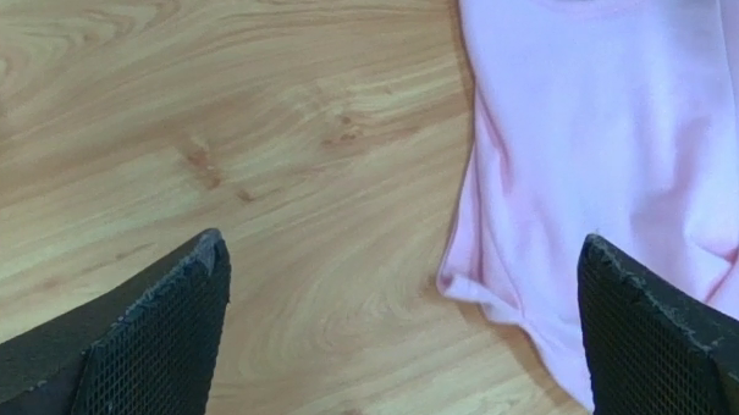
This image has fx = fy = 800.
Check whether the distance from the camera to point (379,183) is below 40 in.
yes
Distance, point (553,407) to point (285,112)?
9.7 in
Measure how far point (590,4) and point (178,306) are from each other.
19.5 in
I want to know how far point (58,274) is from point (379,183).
7.4 in
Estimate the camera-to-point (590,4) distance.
21.6 in
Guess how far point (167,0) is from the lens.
18.8 in
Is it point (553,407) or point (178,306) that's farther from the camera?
point (553,407)
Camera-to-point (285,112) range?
19.0 in
